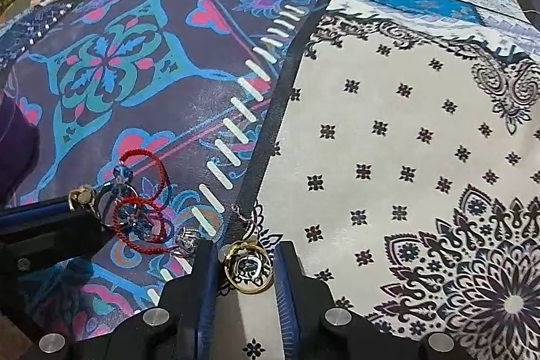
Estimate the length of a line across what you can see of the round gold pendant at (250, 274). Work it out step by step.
Actual size: about 2.2 cm
Edges: (238, 241), (258, 293)
Apparent size = sqrt((258 - 238)^2 + (293 - 241)^2) = 56 px
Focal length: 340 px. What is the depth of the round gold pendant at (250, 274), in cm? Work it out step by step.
Distance = focal length * actual size / apparent size = 340 * 2.2 / 56 = 13.4 cm
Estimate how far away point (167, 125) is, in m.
0.154
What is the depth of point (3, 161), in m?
0.147
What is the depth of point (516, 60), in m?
0.137
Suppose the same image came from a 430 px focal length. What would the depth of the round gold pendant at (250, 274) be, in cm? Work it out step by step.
Distance = focal length * actual size / apparent size = 430 * 2.2 / 56 = 16.9 cm
